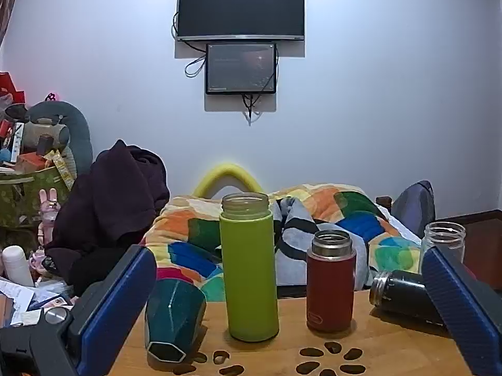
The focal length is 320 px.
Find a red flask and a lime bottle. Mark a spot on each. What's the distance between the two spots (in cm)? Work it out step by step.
Red flask: pixel (332, 284), depth: about 35.8 cm
Lime bottle: pixel (249, 268), depth: about 33.9 cm
Difference in the image plane: about 9.9 cm
Depth difference = 35.8 - 33.9 = 1.9 cm
Total distance = sqrt(difference in the image plane^2 + depth difference^2) = sqrt(9.9^2 + 1.9^2) = 10.1 cm
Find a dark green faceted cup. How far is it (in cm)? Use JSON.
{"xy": [173, 323], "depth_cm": 29.9}
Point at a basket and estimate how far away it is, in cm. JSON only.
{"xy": [20, 195], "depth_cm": 123.2}
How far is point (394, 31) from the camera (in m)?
1.937
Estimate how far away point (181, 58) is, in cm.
175.3
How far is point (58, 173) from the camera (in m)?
1.408
